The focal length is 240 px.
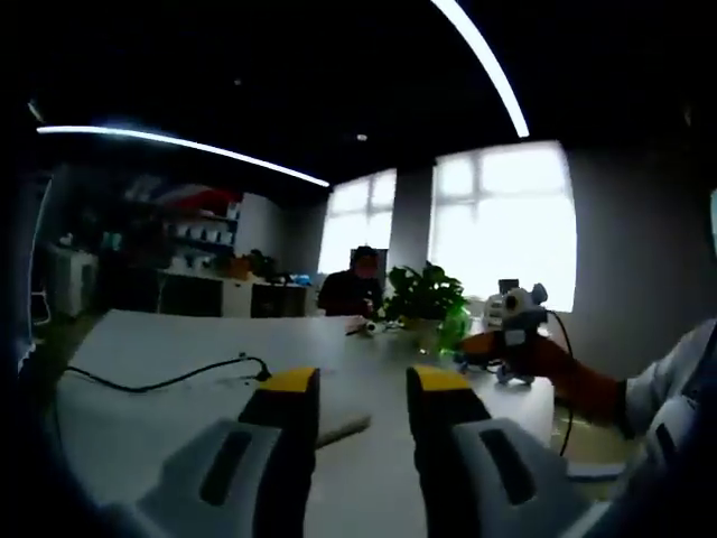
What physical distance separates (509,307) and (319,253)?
429.6cm

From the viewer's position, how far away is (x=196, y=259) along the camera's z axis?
2364 millimetres

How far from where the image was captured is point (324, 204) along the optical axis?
458.3 centimetres

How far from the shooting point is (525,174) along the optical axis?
1.995m

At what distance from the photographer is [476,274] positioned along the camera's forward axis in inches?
94.10

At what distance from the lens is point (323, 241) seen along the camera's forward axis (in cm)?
444.7

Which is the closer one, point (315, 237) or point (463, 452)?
point (463, 452)

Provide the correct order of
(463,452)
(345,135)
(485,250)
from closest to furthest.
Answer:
(463,452) → (485,250) → (345,135)

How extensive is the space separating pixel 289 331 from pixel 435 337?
593 millimetres

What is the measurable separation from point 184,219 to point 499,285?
5.161 meters

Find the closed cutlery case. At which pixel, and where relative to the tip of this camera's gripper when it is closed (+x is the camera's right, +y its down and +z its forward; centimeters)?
(342, 426), offset (-4.0, 23.6, 22.6)

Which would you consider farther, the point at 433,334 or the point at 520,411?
the point at 433,334

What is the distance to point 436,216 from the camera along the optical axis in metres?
2.824

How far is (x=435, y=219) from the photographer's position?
2.829 m

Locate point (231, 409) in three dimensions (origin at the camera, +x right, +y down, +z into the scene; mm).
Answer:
(-246, 261, 318)

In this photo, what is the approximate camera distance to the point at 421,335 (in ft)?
2.881

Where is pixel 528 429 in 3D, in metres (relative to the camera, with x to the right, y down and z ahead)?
(0.332, 0.333, 0.304)

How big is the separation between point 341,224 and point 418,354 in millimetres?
3531
